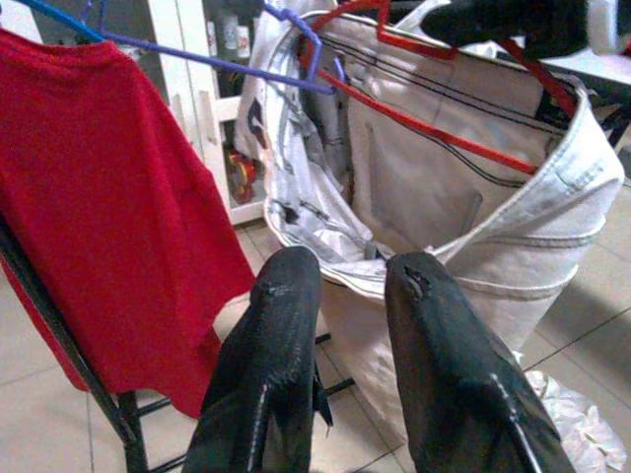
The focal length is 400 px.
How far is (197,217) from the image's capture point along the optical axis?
0.446m

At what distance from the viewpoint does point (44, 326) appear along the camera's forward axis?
0.661 metres

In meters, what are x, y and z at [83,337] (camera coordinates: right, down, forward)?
(-0.380, 0.161, 0.638)

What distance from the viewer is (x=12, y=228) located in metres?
0.502

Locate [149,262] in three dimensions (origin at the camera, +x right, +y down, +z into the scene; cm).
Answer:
(-20.9, 3.2, 48.8)

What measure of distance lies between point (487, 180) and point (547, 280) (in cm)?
9.5

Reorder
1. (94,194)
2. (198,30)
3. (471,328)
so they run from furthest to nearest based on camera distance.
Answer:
(198,30), (94,194), (471,328)

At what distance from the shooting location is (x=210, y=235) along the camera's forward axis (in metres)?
0.466

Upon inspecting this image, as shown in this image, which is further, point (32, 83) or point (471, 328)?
point (32, 83)

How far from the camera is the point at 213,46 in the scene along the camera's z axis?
1073 millimetres

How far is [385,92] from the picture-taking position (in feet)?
1.265

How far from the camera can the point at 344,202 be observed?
1.546 feet

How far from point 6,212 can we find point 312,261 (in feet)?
1.807

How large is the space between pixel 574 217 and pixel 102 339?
2.151 ft

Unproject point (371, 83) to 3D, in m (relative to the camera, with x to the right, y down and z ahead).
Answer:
(0.050, -0.151, 0.394)

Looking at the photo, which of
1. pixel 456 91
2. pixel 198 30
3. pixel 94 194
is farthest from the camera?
pixel 198 30

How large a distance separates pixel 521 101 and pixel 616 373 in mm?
1065

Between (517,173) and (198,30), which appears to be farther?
(198,30)

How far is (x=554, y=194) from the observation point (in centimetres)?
25.8

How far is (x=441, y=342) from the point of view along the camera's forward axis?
65mm

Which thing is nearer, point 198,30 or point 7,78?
point 7,78

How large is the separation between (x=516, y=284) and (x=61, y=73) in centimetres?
43.0

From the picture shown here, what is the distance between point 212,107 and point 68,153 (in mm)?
746
